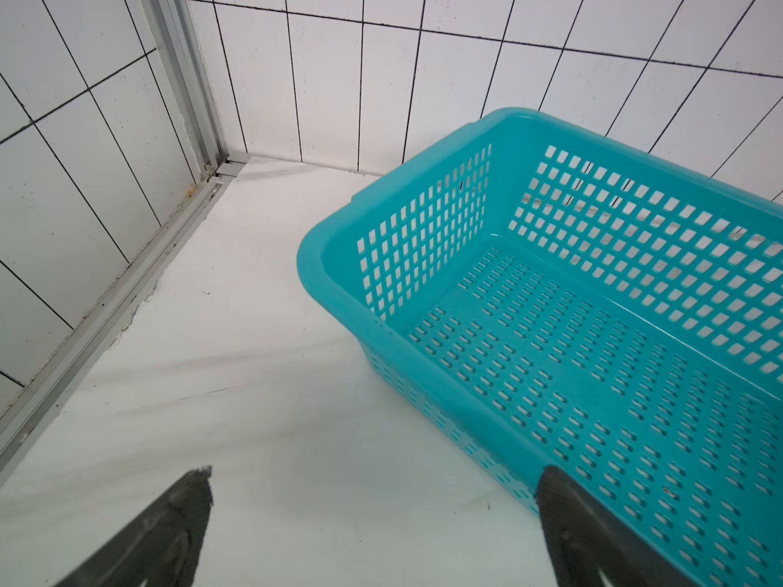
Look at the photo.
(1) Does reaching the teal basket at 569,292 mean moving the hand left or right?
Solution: right
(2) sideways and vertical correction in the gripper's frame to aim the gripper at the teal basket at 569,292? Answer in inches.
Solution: right: 7.3 / down: 1.8
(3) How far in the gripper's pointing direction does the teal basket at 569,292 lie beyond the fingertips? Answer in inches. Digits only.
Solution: 8.1
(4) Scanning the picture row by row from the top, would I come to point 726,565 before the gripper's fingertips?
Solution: no
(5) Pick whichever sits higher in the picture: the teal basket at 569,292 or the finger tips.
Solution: the teal basket at 569,292
